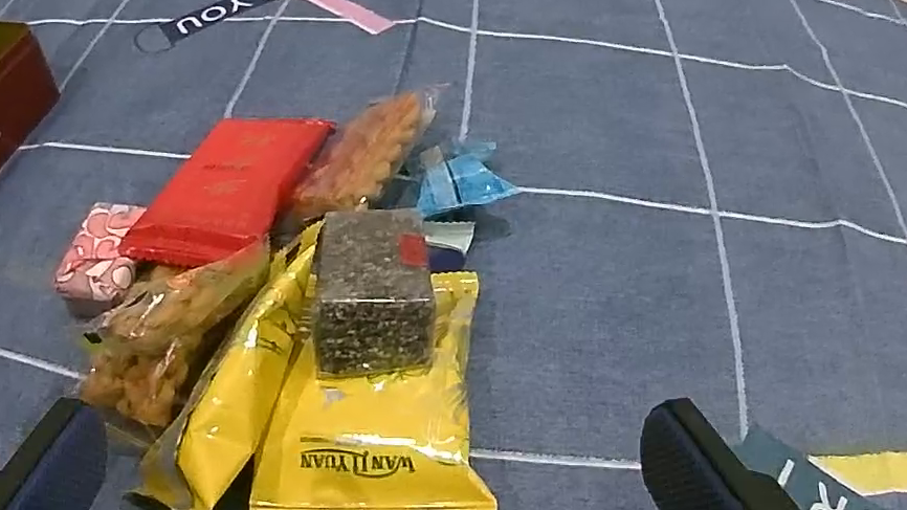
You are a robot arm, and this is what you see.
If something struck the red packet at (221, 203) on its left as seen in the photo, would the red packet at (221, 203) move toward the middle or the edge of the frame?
the middle

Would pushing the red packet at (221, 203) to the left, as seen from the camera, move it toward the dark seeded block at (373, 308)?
no

